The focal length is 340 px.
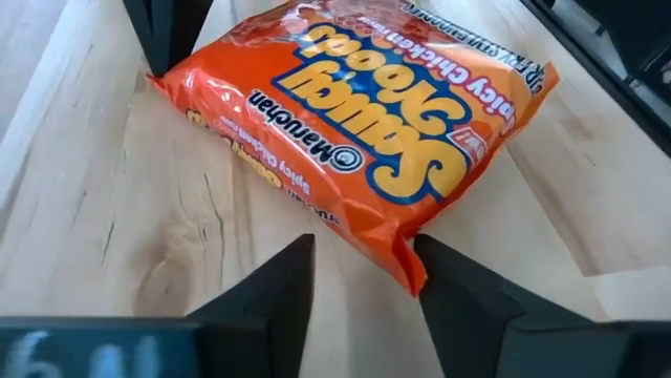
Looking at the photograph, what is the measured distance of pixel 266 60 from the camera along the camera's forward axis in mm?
129

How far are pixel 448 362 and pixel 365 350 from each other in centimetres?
3.3

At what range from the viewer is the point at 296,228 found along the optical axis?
129 millimetres

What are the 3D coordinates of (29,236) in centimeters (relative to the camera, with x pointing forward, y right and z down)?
(11.4, -10.4, 1.5)

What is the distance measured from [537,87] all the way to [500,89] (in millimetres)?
17

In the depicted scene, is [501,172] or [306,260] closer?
[306,260]

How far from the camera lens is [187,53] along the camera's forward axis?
0.505 ft

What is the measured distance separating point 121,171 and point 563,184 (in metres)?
0.196

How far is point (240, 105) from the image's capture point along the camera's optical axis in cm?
11.8

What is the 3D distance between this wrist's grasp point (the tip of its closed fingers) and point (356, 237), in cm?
1.4

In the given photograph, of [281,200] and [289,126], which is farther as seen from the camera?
[281,200]

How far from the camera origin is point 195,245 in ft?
0.394

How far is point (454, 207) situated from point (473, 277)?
73mm

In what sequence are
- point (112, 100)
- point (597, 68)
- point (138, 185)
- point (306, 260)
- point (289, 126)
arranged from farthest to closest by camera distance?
point (597, 68)
point (112, 100)
point (138, 185)
point (289, 126)
point (306, 260)

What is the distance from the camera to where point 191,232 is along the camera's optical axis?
0.123 meters

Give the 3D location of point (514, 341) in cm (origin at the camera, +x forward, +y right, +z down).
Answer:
(5.7, 3.0, 2.5)

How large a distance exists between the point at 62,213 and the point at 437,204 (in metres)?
0.129

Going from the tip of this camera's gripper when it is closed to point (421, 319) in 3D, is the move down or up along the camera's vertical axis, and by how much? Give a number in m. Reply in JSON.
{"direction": "down", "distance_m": 0.025}

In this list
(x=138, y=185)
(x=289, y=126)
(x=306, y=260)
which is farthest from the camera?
(x=138, y=185)

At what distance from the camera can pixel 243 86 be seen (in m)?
0.122

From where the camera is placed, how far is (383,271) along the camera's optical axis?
4.87 inches

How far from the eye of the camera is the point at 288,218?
0.430 feet

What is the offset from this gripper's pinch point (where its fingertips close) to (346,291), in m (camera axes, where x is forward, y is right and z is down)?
(0.008, -0.007, 0.015)

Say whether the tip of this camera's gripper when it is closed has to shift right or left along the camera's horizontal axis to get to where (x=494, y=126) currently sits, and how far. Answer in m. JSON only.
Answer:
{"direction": "right", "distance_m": 0.041}

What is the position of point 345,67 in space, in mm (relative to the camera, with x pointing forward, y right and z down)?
(125, 3, -46)

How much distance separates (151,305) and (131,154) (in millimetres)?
65

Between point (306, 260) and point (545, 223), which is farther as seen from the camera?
point (545, 223)
